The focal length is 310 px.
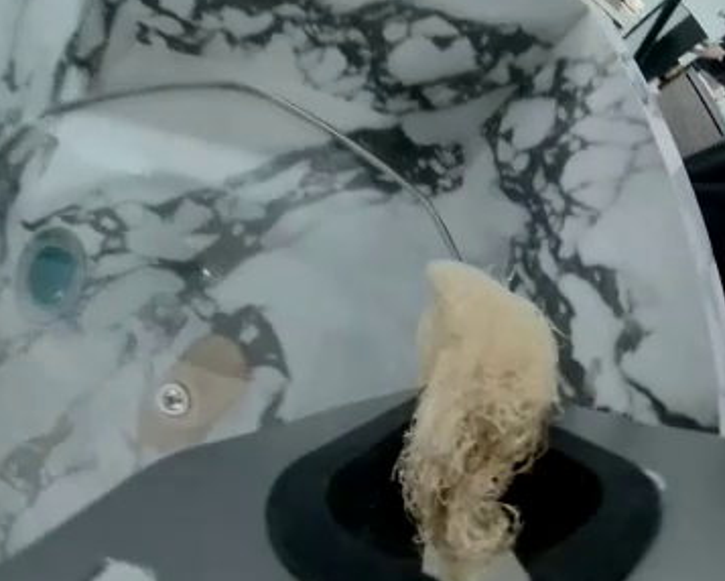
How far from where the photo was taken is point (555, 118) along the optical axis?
134mm

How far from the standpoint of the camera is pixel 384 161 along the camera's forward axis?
0.765 ft

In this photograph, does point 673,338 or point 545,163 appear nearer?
point 673,338

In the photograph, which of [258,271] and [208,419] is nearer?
[208,419]

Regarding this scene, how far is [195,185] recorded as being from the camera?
0.650ft

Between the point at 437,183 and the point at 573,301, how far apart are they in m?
0.161

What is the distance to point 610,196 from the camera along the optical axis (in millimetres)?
97

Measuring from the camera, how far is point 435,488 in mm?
86

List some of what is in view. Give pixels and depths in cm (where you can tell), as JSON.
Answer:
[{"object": "marble sink", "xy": [427, 35], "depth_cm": 16.3}, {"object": "drain", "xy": [175, 401]}, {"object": "glass pot lid", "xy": [163, 236]}, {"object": "beige fibre scrubber", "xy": [480, 401]}]

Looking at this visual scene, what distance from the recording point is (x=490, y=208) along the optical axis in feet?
0.637

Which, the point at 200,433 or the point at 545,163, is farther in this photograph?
the point at 200,433

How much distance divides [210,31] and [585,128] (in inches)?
10.88

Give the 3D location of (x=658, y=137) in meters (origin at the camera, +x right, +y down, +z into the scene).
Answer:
(0.114, -0.060, 0.073)

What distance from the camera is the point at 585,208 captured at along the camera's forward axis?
110 millimetres

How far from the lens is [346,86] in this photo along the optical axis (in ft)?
0.727

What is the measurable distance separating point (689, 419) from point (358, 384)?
168 millimetres

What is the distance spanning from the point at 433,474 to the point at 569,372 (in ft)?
0.243

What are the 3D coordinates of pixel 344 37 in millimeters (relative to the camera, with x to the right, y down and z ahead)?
(-24, -176, 179)
